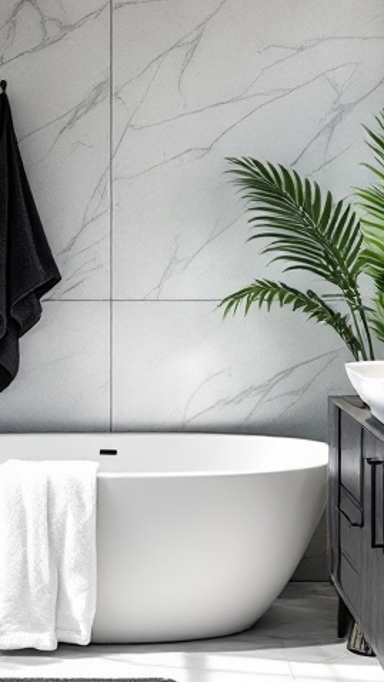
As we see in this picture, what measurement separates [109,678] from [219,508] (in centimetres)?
57

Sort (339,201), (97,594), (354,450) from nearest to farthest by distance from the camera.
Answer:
(354,450) → (97,594) → (339,201)

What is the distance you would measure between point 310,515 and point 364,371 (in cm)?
95

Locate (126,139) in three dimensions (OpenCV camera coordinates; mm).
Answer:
(-228, -704, 4963)

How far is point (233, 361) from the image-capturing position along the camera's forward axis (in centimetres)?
501

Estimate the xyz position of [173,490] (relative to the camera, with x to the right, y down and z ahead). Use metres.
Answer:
(-0.05, 0.42, 4.06)

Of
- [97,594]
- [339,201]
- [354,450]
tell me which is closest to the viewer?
[354,450]

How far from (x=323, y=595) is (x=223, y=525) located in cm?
92

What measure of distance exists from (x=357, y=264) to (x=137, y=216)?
824mm

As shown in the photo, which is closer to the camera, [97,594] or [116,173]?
[97,594]

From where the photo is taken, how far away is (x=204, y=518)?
13.5ft

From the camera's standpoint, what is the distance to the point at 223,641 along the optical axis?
14.2 ft

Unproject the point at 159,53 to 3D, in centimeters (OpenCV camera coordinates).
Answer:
(-11, -100, 495)

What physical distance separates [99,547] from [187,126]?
161 centimetres

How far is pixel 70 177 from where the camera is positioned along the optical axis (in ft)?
16.3

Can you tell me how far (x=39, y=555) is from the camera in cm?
405

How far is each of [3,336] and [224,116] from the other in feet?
3.56

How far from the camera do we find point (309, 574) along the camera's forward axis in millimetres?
5089

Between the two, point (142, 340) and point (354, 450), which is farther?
point (142, 340)

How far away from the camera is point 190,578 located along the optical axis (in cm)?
417

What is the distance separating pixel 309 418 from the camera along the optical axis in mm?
5040

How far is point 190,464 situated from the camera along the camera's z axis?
4.91 metres

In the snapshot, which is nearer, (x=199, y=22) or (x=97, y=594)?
(x=97, y=594)
